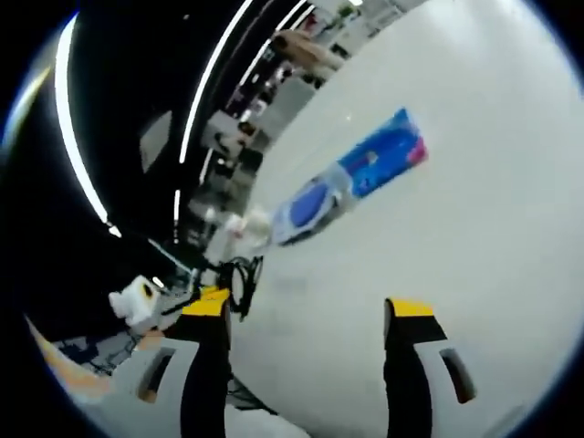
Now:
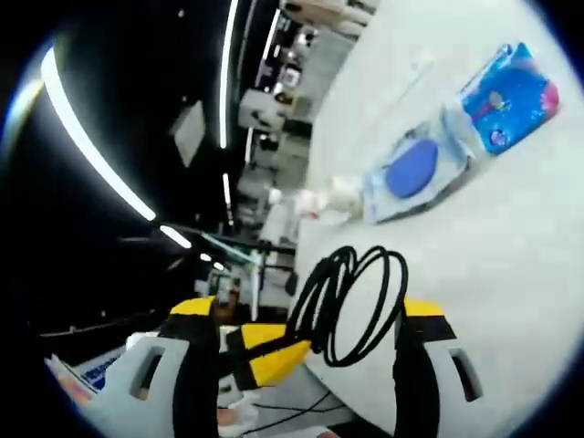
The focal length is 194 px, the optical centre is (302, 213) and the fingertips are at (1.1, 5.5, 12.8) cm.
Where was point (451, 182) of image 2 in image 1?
[324, 215]
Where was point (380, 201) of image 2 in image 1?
[285, 228]
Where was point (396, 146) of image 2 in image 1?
[304, 187]
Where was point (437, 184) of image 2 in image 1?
[317, 217]
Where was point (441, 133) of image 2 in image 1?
[330, 180]
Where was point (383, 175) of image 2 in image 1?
[289, 209]
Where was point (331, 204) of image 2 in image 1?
[249, 226]
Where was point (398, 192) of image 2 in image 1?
[295, 221]
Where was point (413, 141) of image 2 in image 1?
[315, 184]
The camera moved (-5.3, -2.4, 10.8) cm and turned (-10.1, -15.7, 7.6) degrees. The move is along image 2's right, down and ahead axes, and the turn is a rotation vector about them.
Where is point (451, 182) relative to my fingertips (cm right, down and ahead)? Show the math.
Match in image 1: (324, 215)
Lens distortion: too large to triangulate
Depth by eye ≈ 16.3 cm
Right of the camera ≈ 16.2 cm
Down from the camera ≈ -3.5 cm
Offset = (right, down, depth) - fingertips = (16.2, -3.5, 16.3) - (1.1, 5.5, 12.8) = (15.1, -9.0, 3.5) cm
Between the fingers? no
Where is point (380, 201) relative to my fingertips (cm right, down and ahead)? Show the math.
Match in image 1: (285, 228)
Lens distortion: too large to triangulate
Depth by eye ≈ 30.3 cm
Right of the camera ≈ 13.1 cm
Down from the camera ≈ -2.1 cm
Offset = (right, down, depth) - fingertips = (13.1, -2.1, 30.3) - (1.1, 5.5, 12.8) = (12.0, -7.6, 17.5) cm
Between the fingers? no
